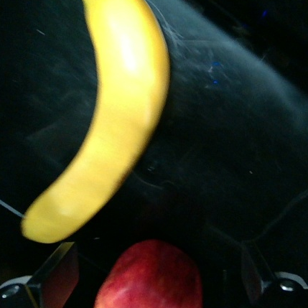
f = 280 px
lateral offset of the banana at (110, 114) from the gripper fingers?
(1) 2.7 cm to the left (2) 2.7 cm to the right
(1) 2.7 cm to the left
lateral offset of the apple at (149, 278) from the gripper fingers? (in centimeters)
0.8 cm to the left.
Forward distance along the tool axis, fingertips to the apple at (149, 278)? (in centimeters)
0.5 cm.
